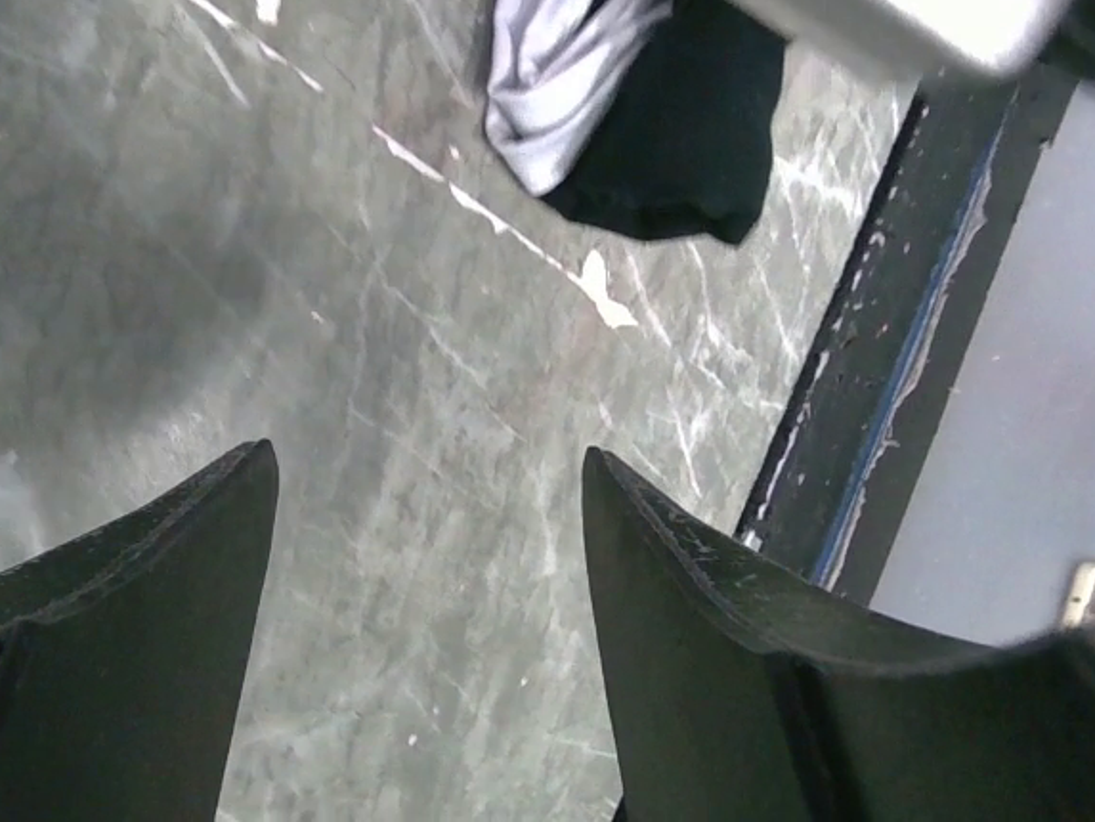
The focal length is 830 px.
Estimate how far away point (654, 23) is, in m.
0.229
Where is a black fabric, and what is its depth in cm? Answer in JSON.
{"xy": [675, 163], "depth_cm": 21.8}
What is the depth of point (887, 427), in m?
0.384
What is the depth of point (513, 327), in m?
0.247
